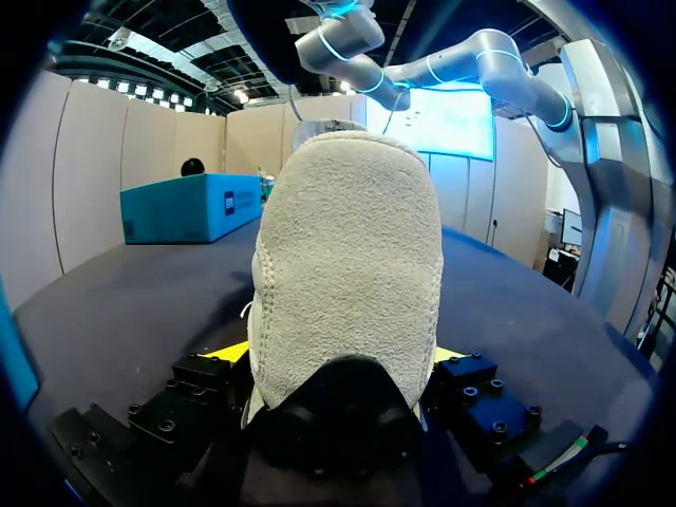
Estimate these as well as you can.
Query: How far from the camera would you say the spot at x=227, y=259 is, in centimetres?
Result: The spot at x=227, y=259 sits about 32.1 centimeters away.
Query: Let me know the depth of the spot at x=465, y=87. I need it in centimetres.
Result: Around 108.4 centimeters.
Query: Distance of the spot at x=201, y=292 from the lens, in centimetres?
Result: About 21.7 centimeters from the camera.
